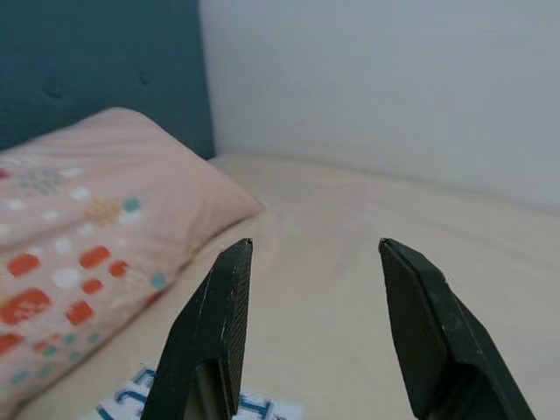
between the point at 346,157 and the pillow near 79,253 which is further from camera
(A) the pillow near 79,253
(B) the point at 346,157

B

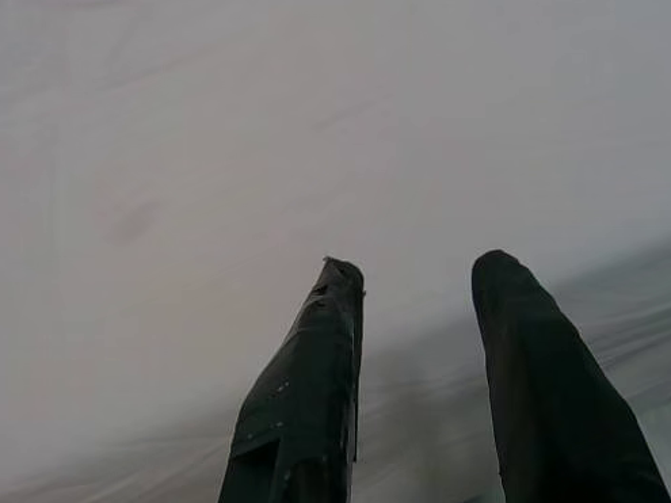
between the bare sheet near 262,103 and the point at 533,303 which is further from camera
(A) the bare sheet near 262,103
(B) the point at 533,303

A

